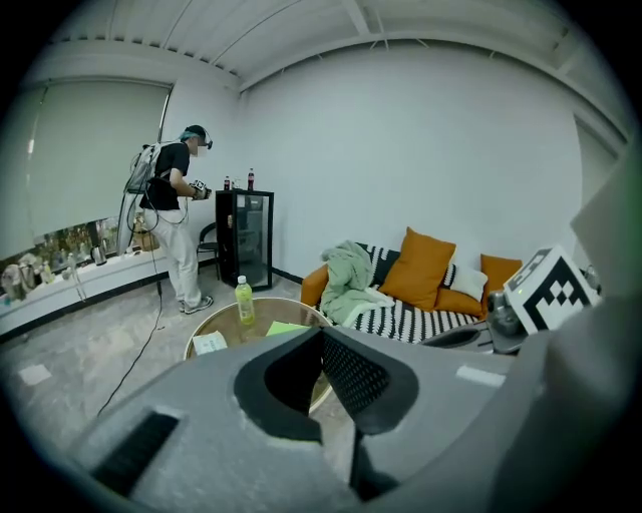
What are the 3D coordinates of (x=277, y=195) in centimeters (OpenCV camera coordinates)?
(-50.2, -68.5, 165.6)

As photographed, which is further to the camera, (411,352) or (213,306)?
(213,306)

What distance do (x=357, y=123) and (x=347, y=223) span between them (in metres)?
0.93

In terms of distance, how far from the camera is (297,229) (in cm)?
162.1

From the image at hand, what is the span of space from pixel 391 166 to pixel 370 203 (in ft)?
1.15

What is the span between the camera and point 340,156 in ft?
4.01

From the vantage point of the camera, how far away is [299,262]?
1710 millimetres

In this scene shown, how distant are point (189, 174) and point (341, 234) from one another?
6.675 ft

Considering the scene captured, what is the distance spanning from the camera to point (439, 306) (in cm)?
85.2

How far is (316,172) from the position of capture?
1.36 m

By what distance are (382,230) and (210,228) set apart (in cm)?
219.3

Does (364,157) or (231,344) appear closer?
(231,344)

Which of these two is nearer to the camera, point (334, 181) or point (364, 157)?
point (364, 157)

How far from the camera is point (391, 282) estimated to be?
1.00 metres

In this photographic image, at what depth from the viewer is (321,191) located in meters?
1.39

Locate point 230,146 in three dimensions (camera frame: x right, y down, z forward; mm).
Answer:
(-1337, -1603, 1760)

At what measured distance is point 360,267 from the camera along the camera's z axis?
986mm

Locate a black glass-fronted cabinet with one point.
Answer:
[245,238]
